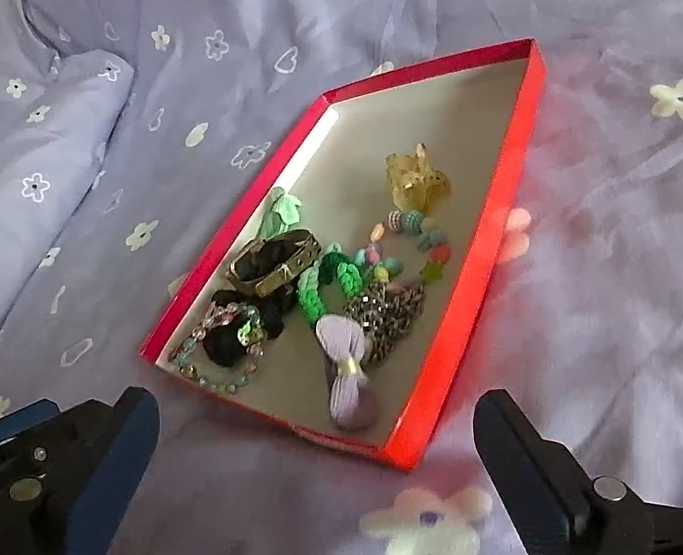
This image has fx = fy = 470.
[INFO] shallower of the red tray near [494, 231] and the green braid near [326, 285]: red tray
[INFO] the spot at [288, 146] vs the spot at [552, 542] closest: spot at [552, 542]
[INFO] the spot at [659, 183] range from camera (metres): 0.190
